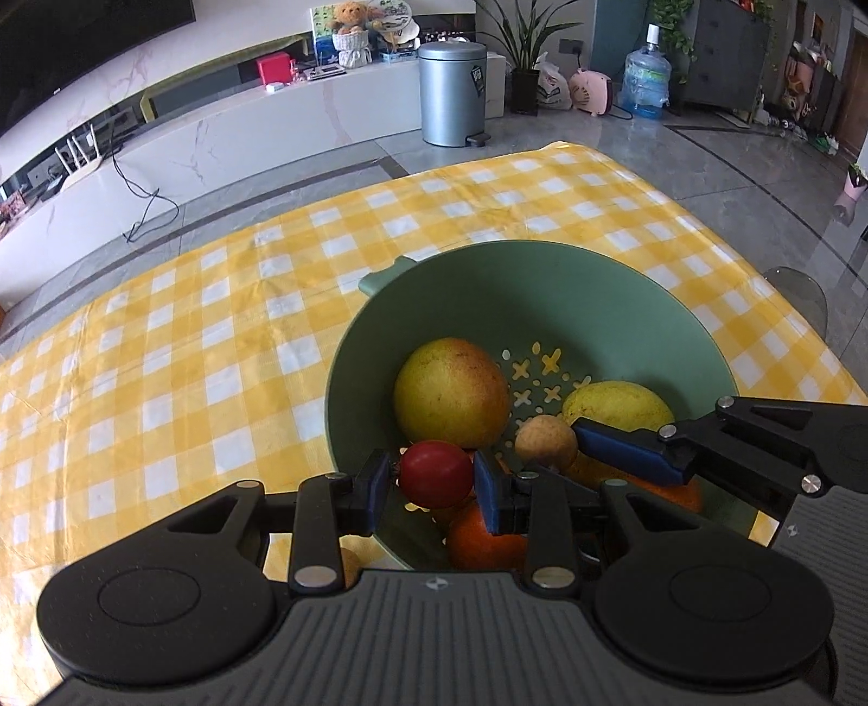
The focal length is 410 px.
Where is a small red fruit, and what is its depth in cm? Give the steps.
Location: (435, 473)
Opposite edges: (436, 441), (436, 509)
Apparent size = 509 - 441 = 68 px
Real size: about 2.5 cm
Distance from the camera = focal length * real size / apparent size = 410 * 2.5 / 68 = 15.1 cm
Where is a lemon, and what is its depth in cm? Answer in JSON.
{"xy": [619, 404], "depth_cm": 18.4}
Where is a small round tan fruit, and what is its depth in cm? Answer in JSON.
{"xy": [546, 443], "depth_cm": 16.1}
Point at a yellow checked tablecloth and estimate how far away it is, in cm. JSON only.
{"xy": [163, 352], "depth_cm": 29.2}
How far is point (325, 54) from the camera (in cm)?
125.1
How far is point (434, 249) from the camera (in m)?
0.349
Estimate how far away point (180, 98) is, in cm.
114.3
